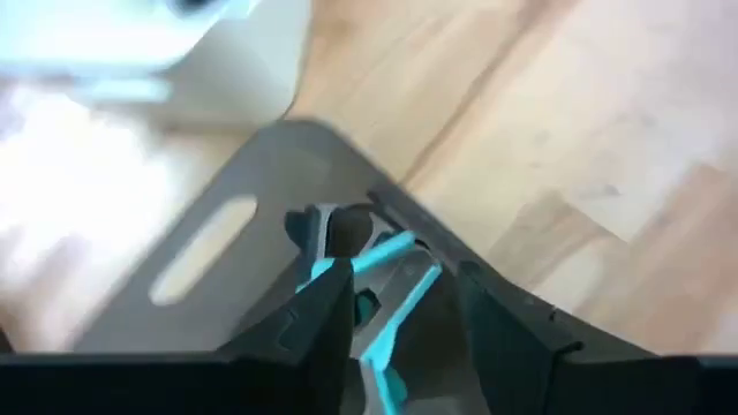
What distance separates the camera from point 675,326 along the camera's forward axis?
0.586ft

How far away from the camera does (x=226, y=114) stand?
239 mm

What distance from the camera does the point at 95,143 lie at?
0.256 m

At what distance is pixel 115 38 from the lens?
0.759 feet

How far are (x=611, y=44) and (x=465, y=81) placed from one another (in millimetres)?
84

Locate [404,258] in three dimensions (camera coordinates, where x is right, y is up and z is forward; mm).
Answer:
(14, -21, 166)

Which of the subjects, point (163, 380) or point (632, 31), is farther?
point (632, 31)

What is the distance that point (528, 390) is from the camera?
0.219 ft

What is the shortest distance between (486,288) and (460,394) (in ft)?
0.413

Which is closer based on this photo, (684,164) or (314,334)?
(314,334)

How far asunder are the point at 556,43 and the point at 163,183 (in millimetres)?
258

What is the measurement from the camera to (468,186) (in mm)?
209

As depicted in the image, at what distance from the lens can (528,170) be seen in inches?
8.08

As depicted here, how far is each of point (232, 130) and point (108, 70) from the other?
8.0cm

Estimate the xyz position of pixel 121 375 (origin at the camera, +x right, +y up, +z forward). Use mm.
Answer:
(-24, -16, 35)

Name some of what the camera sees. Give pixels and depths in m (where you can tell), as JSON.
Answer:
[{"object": "translucent grey bin", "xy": [219, 231], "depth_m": 0.228}, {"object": "teal stapler remover", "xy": [407, 306]}]

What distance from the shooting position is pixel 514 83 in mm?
216

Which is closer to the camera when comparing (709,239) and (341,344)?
(341,344)
